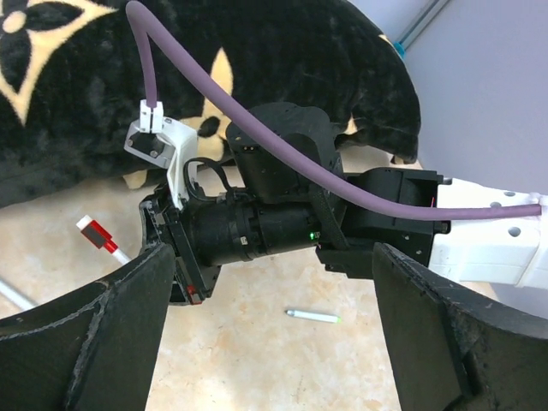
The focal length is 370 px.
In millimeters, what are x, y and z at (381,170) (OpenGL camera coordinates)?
(82, 27, -283)

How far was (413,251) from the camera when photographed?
9.66 inches

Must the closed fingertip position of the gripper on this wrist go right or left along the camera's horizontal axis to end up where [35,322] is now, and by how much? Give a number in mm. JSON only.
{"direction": "left", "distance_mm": 47}

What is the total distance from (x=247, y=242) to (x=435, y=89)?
75.3 centimetres

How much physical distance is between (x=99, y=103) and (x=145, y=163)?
86mm

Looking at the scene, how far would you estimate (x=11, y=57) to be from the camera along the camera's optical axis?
313 millimetres

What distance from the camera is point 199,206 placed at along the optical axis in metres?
0.318

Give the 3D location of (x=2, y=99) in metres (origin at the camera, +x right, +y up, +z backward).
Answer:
(-0.230, 0.090, -0.309)

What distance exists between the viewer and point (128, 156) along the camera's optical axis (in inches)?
15.61

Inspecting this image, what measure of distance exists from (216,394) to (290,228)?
0.769 feet

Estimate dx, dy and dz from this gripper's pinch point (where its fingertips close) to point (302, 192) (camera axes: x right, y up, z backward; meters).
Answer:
(0.020, 0.029, -0.112)

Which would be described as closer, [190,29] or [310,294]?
[190,29]

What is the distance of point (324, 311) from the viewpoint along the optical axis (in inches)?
20.43

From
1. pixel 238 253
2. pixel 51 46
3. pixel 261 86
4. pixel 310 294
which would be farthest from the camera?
pixel 310 294

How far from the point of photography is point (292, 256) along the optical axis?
21.27 inches

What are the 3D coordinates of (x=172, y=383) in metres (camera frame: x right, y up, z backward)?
(-0.107, -0.188, -0.389)

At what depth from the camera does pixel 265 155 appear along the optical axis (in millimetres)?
241

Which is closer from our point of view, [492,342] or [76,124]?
[492,342]

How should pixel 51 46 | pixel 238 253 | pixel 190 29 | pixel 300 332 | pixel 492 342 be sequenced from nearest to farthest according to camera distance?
1. pixel 492 342
2. pixel 238 253
3. pixel 51 46
4. pixel 190 29
5. pixel 300 332

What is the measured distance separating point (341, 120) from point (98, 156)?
0.329 m

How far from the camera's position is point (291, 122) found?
23.6 cm

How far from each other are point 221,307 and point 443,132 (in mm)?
675

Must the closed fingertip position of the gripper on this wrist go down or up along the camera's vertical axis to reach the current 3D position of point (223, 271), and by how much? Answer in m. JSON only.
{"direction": "down", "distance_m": 0.065}

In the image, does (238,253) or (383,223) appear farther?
(238,253)

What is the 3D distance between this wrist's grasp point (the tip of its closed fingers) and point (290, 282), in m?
0.379

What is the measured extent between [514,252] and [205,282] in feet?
0.743

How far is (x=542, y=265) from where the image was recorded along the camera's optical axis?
0.230 m
